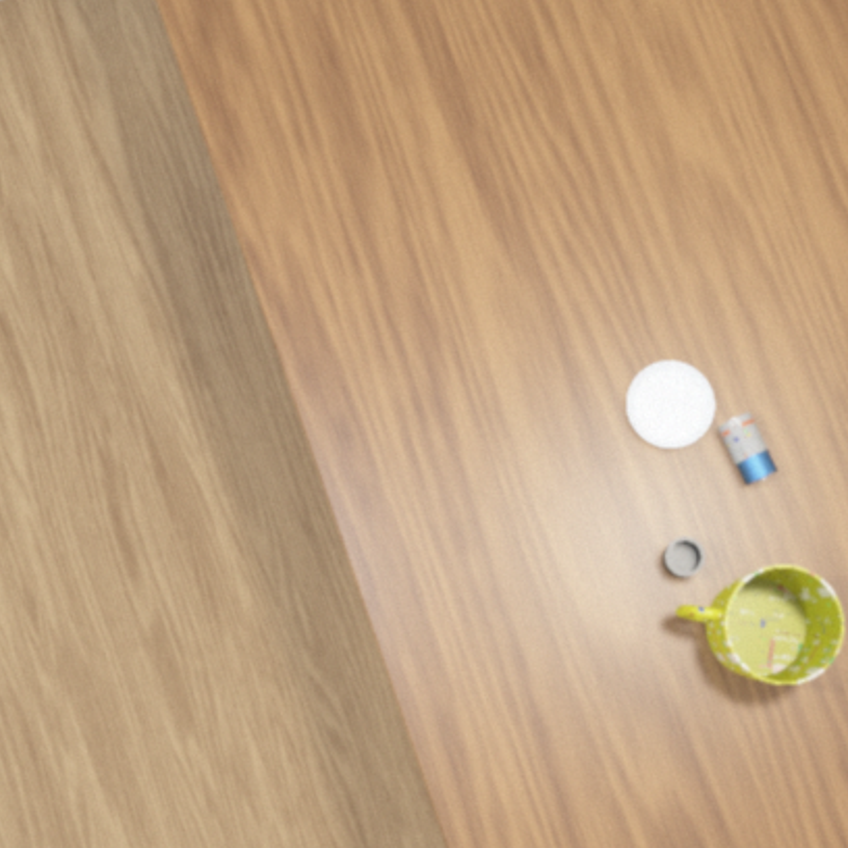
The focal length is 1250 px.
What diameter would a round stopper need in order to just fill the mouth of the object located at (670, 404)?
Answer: 3.1in.
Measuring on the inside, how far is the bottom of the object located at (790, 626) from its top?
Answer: 5.0in.
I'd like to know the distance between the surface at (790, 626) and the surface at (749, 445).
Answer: 6.8in.
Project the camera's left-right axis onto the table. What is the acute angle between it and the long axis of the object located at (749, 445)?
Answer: 66°.
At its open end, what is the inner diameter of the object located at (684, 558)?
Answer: 1.1in.
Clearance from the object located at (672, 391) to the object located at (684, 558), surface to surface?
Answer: 3.4in.
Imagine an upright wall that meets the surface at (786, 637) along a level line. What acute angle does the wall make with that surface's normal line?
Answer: 0°.
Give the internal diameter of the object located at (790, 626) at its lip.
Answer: 3.8in.
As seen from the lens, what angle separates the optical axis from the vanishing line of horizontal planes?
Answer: 79°.
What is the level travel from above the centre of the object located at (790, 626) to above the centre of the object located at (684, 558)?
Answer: 3.7in.
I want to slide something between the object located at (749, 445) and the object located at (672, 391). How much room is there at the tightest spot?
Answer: 0.4in.
